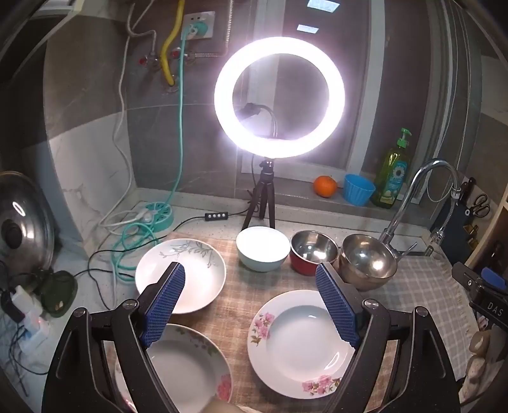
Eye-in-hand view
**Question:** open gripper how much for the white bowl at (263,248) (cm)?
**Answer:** about 10.5 centimeters

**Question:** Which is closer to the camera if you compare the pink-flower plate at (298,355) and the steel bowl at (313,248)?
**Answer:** the pink-flower plate

